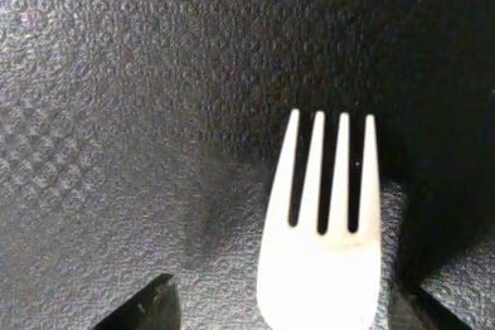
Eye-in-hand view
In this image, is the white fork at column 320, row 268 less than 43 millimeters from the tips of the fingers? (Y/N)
Y
